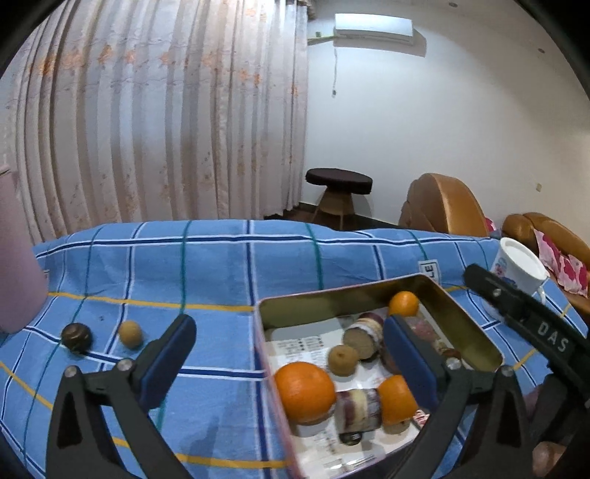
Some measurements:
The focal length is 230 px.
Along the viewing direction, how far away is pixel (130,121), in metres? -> Around 0.695 metres
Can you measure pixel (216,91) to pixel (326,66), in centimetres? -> Around 151.3 centimetres
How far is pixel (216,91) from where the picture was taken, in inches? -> Around 40.7 inches
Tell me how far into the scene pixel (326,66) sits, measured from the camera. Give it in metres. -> Around 1.768 metres
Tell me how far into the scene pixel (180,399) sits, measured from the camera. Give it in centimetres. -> Around 13.8 centimetres
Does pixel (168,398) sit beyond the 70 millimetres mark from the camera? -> Yep
